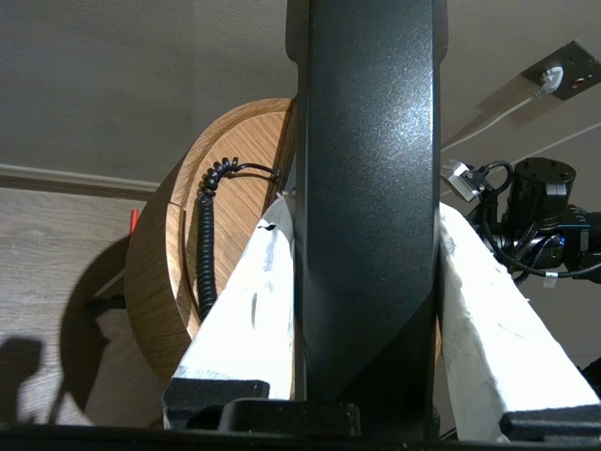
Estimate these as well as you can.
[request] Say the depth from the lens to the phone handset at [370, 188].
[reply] 9.0 cm or so.
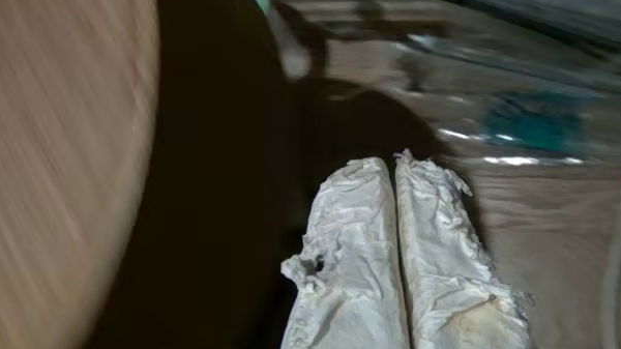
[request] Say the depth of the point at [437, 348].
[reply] 8.1 cm or so.
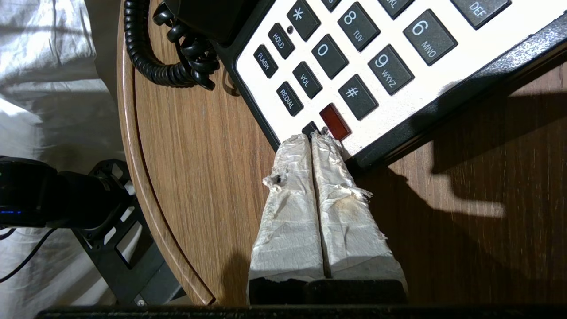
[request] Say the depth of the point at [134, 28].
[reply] 23.9 cm or so.
